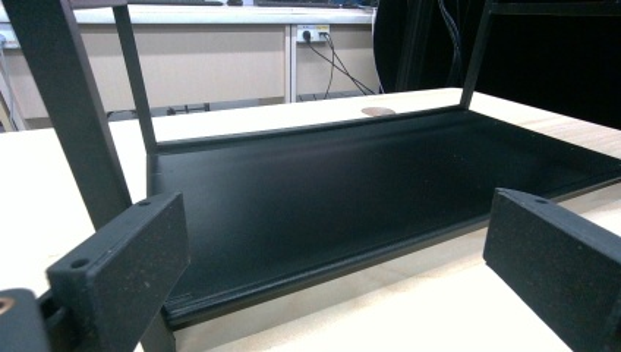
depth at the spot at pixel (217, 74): 1.29 m
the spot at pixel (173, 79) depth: 1.24 m
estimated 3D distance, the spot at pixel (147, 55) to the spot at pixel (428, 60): 1.10 m
